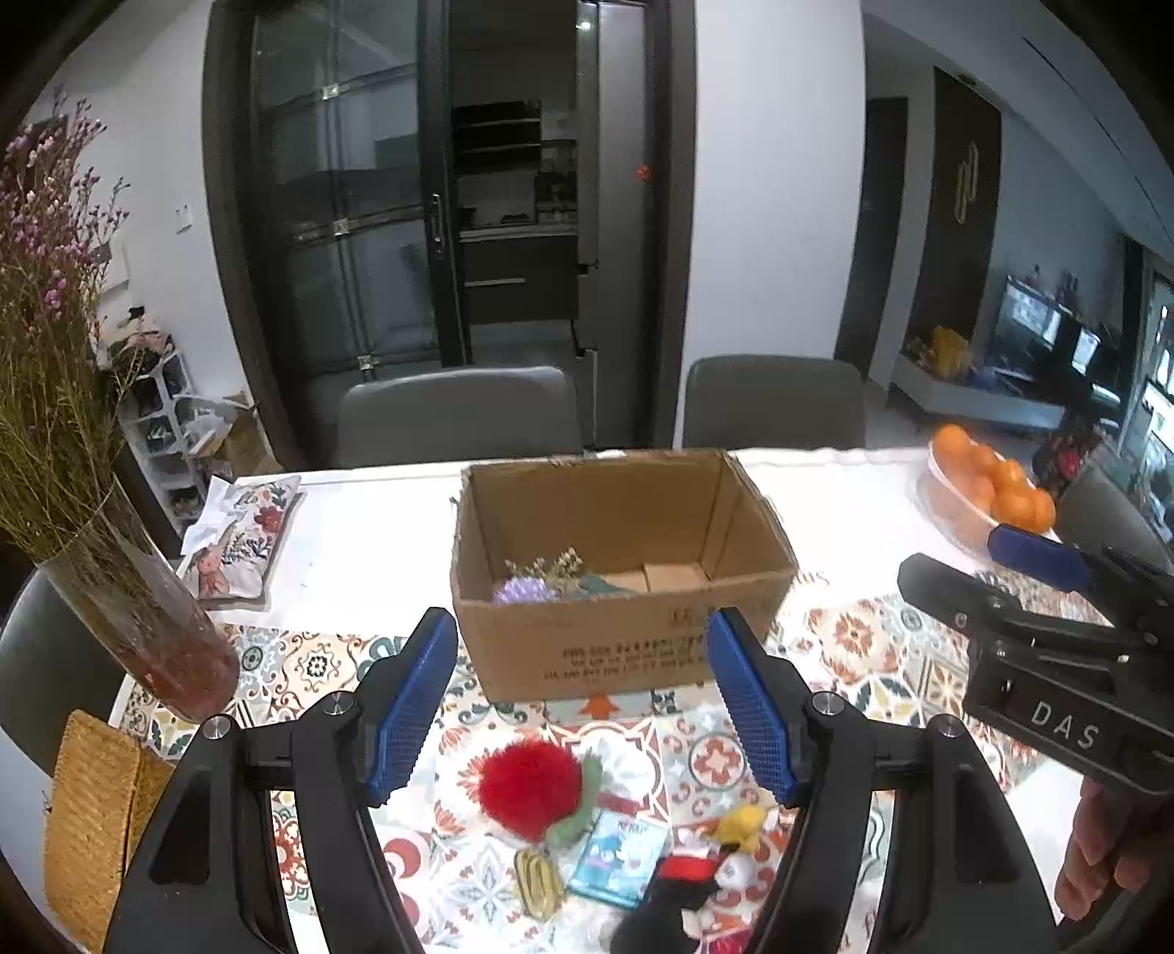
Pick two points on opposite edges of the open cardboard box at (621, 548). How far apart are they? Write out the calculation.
True span ~ 19.9 cm
Edges: (614, 457), (633, 692)
Apparent span = sqrt((633 - 614)**2 + (692 - 457)**2) = 236 px
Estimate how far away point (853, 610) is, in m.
0.420
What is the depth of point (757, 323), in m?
1.326
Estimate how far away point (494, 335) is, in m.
3.025
